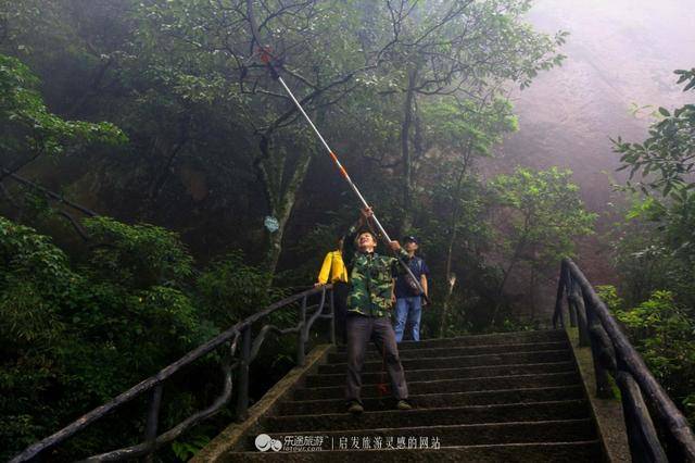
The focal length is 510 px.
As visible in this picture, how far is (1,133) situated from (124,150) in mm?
3186

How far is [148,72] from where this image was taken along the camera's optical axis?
33.8ft

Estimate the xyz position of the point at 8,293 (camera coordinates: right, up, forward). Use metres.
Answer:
(-3.61, -0.66, 5.46)

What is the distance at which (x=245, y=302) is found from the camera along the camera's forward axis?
7.52m

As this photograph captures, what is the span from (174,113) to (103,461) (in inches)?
394

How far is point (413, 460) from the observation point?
3.64 meters

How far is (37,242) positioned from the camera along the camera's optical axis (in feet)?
20.6

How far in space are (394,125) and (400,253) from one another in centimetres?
769

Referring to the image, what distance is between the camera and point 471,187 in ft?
40.7

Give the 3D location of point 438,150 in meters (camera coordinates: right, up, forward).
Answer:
(2.59, 2.31, 14.68)

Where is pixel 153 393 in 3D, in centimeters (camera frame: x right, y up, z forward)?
(-134, -112, 354)

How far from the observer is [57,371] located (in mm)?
5355

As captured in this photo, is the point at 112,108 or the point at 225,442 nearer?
the point at 225,442

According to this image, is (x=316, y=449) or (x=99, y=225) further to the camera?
(x=99, y=225)

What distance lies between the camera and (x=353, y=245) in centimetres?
537

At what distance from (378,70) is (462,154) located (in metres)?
3.69

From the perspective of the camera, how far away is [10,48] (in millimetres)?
11062

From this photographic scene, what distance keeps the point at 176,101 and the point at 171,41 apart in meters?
1.34

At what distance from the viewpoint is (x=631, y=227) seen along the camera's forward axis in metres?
12.8

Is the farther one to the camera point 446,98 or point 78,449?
point 446,98

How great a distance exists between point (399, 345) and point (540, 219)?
6.26 m

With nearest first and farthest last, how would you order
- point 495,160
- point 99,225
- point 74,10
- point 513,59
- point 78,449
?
point 78,449
point 99,225
point 513,59
point 74,10
point 495,160

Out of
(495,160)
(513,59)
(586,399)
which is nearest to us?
(586,399)
